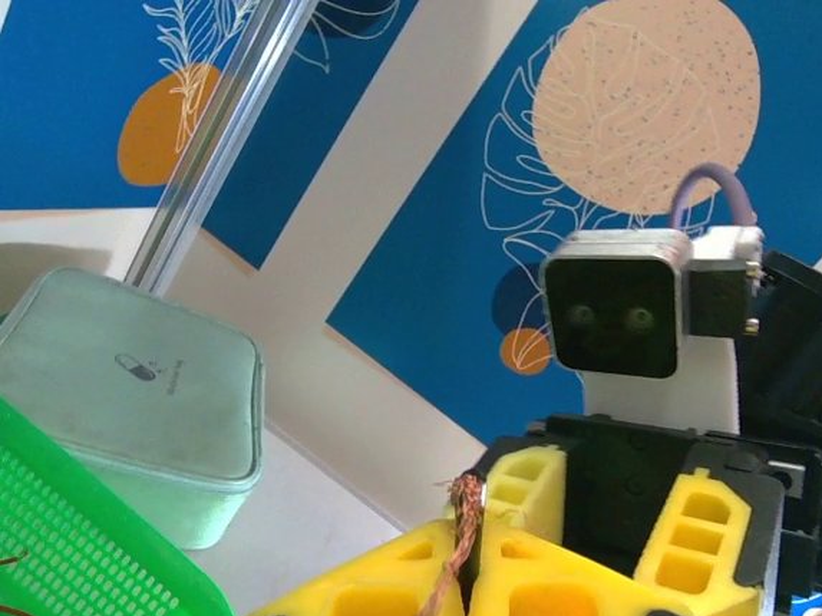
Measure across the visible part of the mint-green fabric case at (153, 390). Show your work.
Actual span ≈ 27.4 cm
Opposite edges: (31, 287), (257, 479)
Span in pixels = √((257 - 31)² + (479 - 287)²) = 297 px
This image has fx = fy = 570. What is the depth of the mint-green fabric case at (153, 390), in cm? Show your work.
Distance = focal length · actual span / span in pixels = 570 · 27.4 / 297 = 52.6 cm
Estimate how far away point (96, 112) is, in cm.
53.3
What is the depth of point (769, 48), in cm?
57.7
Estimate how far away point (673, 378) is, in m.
0.186
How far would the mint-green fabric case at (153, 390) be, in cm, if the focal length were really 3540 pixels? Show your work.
Distance = focal length · actual span / span in pixels = 3540 · 27.4 / 297 = 326.6 cm
